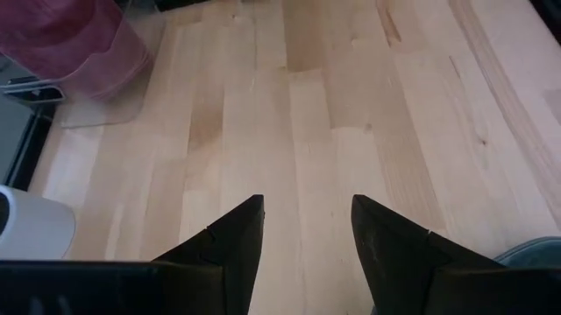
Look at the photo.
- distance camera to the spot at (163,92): 43.2 centimeters
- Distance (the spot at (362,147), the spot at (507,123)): 15.8 centimeters
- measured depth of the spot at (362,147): 32.9 centimeters
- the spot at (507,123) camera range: 30.7 centimeters
